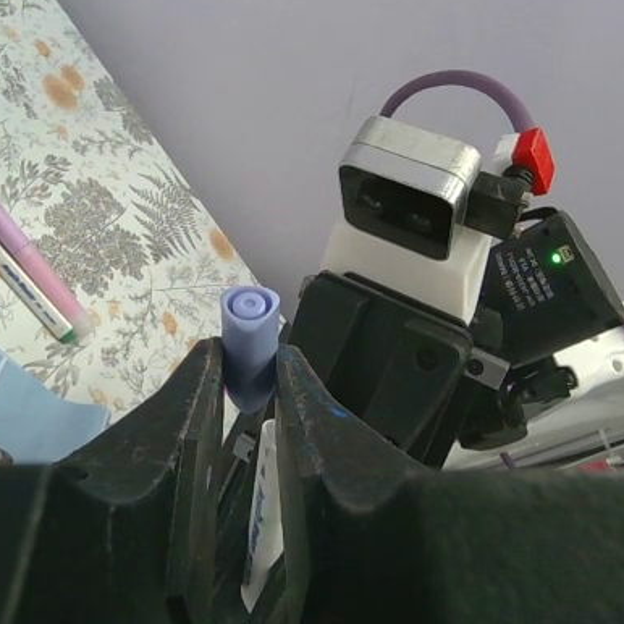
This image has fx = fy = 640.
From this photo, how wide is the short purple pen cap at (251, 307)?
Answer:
about 12mm
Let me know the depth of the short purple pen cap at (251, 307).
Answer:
about 133mm
